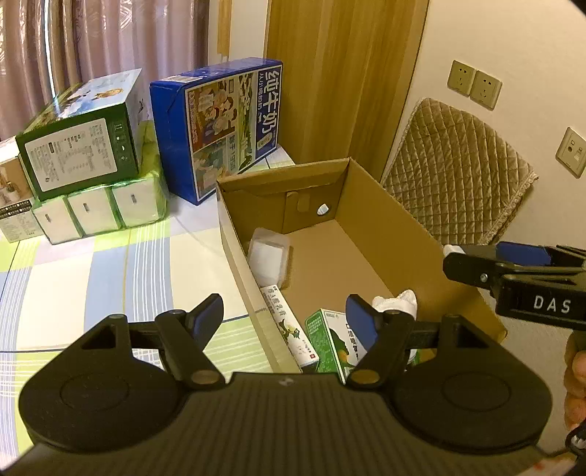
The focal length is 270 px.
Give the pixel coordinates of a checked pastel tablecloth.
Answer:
(110, 264)

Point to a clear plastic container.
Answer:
[269,256]

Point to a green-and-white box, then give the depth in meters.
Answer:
(79, 147), 0.304 meters

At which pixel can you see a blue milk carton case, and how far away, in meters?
(220,125), 0.447 meters

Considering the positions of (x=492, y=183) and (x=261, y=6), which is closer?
(x=261, y=6)

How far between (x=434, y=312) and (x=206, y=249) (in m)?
0.35

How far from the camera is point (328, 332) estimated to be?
0.28 meters

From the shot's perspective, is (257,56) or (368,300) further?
(257,56)

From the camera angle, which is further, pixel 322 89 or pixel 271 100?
pixel 322 89

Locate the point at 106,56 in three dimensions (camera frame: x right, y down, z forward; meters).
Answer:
(-0.852, -0.834, 0.884)

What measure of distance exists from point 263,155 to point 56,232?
48.1cm

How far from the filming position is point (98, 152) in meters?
0.33

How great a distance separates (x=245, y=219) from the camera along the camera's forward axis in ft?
1.31

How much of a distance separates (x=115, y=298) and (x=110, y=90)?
33.3 cm

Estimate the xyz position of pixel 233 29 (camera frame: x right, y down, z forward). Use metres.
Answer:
(-0.164, -0.642, 0.681)

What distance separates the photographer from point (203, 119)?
0.40 m

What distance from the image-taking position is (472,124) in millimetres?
550

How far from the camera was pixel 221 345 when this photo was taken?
0.32 meters

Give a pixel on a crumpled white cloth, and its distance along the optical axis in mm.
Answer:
[397,302], 312 mm

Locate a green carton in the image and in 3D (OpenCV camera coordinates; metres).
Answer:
(335,341), at (0.054, 0.118, 0.279)

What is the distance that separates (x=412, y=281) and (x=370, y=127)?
627 mm

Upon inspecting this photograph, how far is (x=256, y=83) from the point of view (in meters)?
0.47

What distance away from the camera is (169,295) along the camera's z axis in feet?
1.17
